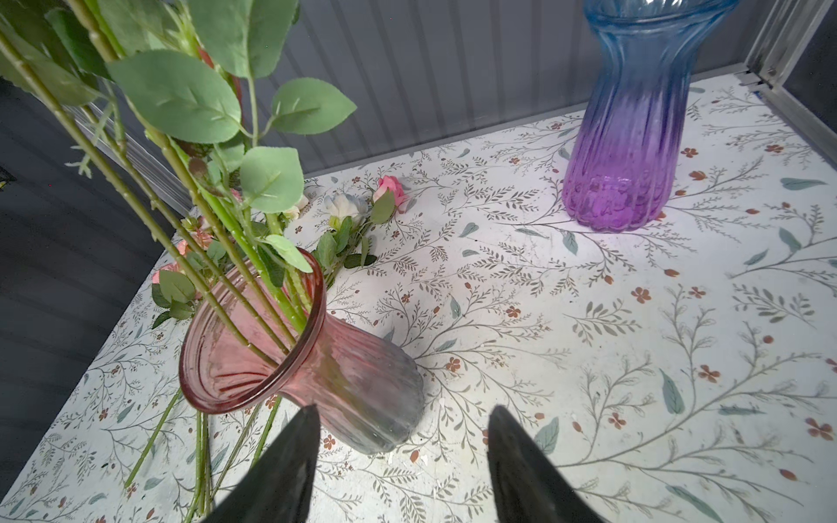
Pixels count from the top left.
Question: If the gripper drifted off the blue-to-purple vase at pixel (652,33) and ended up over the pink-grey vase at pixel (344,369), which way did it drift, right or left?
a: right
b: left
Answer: b

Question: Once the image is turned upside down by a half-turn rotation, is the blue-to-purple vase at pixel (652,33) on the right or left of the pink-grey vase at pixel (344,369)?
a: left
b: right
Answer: a

